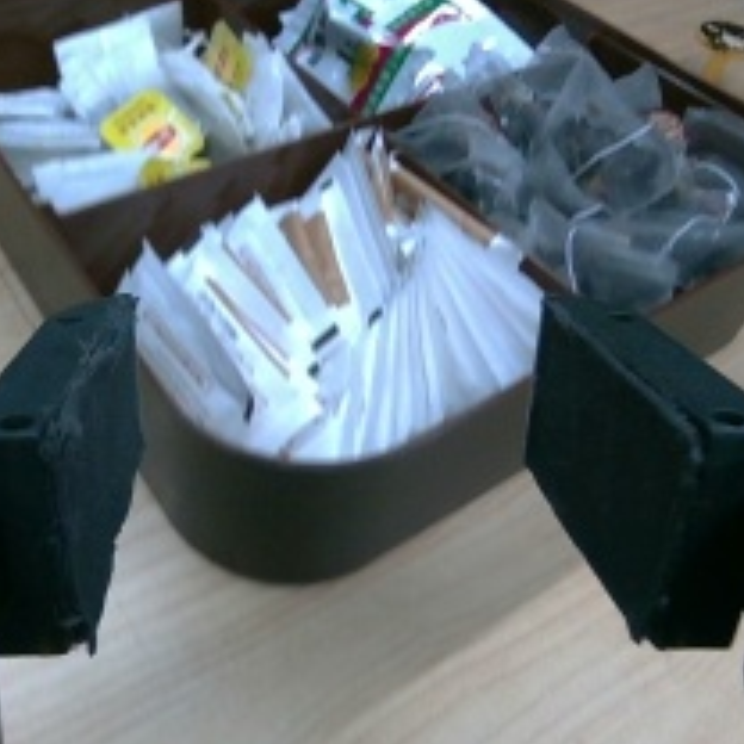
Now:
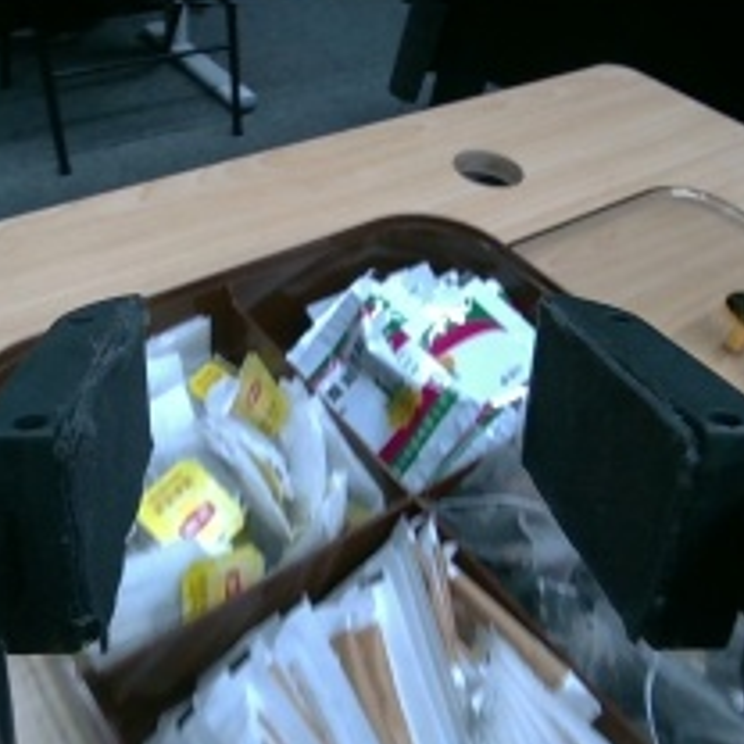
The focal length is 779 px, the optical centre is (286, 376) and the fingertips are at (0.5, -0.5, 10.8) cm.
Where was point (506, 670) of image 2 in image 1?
[437, 229]
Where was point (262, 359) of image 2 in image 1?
[229, 25]
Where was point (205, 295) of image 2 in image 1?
out of view
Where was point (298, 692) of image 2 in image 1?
[246, 264]
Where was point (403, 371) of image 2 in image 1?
[364, 33]
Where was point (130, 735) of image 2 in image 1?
[93, 276]
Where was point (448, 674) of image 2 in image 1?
[384, 233]
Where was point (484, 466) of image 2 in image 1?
[436, 100]
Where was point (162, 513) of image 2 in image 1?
[126, 133]
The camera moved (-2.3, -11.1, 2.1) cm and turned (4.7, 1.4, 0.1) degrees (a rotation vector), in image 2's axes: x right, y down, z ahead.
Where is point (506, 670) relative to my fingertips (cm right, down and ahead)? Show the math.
Same point in image 1: (437, 229)
Lens distortion: small
With the camera's turn undone = (437, 229) rotated by (-4.7, -1.4, -0.1) degrees = (415, 295)
Shift in y = 295 - 670 = -375 px
Pixels from centre = 295 - 376 = -81 px
Depth = (focal length * move down - pixels from centre * move ahead) / shift = (779 * (-11.1) - (-81) * 2.1) / (-375) = (-8646.9 - (-170.1)) / (-375) = -8476.8 / (-375) = 22.6 cm
Right of the camera = (x - centre x) * depth / focal length = (506 - 286) * 22.6 / 779 = 6.4 cm
Down from the camera = (y - centre y) * depth / focal length = (670 - 376) * 22.6 / 779 = 8.5 cm
Offset = (right, down, depth) - fingertips = (6.4, 8.5, 22.6) - (0.5, -0.5, 10.8) = (5.9, 9.0, 11.8) cm
Between the fingers? no
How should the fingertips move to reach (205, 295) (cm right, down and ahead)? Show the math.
Same point in image 1: out of view, so can't triangulate
Estimated depth: about 33.0 cm
Right of the camera = (x - centre x) * depth / focal length = (205 - 286) * 33.0 / 779 = -3.4 cm
Down from the camera = (y - centre y) * depth / focal length = (295 - 376) * 33.0 / 779 = -3.4 cm
Offset = (right, down, depth) - fingertips = (-3.4, -3.4, 33.0) - (0.5, -0.5, 10.8) = (-3.9, -2.9, 22.2) cm
Between the fingers? no
